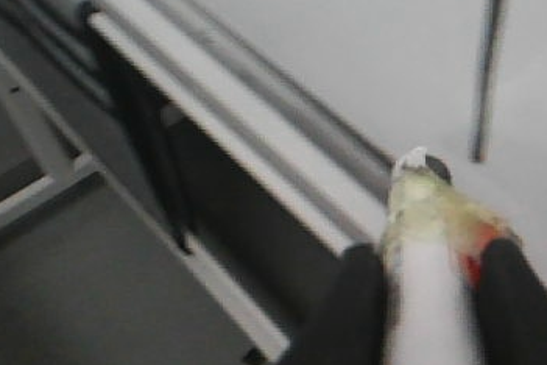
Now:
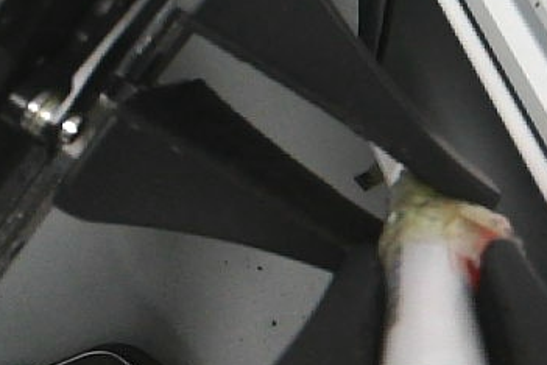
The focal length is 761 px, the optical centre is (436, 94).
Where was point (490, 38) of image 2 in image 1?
[202, 102]
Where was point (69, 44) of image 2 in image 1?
out of view
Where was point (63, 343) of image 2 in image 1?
out of view
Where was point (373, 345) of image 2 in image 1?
on the gripper
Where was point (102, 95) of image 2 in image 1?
out of view
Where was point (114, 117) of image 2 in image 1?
out of view
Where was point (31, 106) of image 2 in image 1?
out of view
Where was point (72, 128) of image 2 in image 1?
out of view
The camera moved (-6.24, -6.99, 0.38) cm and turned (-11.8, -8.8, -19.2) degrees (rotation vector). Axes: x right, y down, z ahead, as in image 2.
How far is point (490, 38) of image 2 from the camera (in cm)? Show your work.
In image 1: (202, 102)
Lens distortion: small
With the camera's turn undone = (202, 102) rotated by (11.8, 8.8, 19.2) degrees = (355, -110)
Shift in y = -110 - 38 = -148 px
Pixels from centre = -110 - 94 = -204 px
Depth = (focal length * move down - pixels from centre * move ahead) / shift = (761 * (-6.99) - (-204) * 0.38) / (-148) = (-5319.39 - (-77.52)) / (-148) = -5241.87 / (-148) = 35.4 cm
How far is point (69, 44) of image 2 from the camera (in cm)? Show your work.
In image 1: out of view, so can't triangulate
Estimated depth: about 13.0 cm
